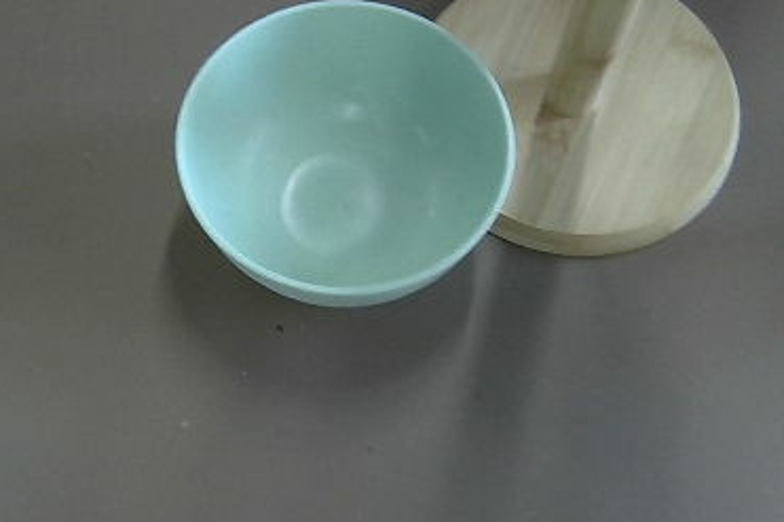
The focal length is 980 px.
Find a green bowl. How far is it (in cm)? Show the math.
Pixel: (349, 138)
Edge pixels: (233, 37), (456, 260)
Size in pixels = √((456 - 233)² + (260 - 37)²) = 315 px
Actual size ≈ 13.3 cm
Depth = focal length × actual size / size in pixels = 980 × 13.3 / 315 = 41.4 cm
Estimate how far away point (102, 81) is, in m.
0.47
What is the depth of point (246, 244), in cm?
40.8
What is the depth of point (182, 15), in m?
0.48
